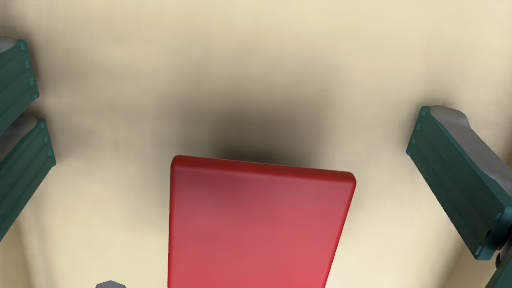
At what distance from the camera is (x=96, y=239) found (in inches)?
6.27

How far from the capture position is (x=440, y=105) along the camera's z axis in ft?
0.42

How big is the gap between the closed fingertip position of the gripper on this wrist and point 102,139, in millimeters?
45

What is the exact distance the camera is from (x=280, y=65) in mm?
125

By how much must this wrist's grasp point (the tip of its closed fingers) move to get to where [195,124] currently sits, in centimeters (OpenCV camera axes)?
(-1.3, 0.2, 0.2)

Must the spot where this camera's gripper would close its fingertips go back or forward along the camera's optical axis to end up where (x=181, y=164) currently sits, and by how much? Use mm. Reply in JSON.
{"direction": "back", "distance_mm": 24}

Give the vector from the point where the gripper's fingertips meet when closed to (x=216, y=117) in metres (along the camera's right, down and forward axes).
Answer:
(-0.006, 0.000, 0.001)

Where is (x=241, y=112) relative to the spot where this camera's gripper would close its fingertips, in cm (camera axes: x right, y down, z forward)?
(0.2, -0.2, 0.0)

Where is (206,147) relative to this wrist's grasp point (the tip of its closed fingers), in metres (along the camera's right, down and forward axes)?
(-0.010, 0.010, 0.007)

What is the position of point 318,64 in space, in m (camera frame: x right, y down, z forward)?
(0.019, -0.024, 0.125)

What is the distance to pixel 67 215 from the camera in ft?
0.50

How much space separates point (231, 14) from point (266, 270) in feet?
0.26

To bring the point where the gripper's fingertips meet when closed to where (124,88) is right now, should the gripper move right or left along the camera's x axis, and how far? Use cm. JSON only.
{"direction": "left", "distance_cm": 3.4}

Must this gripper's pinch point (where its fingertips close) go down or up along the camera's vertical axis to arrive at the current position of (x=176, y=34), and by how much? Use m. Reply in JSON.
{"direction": "up", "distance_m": 0.024}

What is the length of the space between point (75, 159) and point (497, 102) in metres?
0.14

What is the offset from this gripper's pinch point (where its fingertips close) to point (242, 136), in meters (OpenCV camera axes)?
(0.003, 0.006, 0.005)

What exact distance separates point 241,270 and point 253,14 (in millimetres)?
78

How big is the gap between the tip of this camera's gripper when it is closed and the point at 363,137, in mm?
45

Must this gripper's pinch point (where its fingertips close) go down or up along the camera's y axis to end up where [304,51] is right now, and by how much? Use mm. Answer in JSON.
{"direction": "up", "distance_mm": 19}

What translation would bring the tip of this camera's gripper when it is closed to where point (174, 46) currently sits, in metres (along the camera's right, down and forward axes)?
(-0.017, -0.020, -0.011)
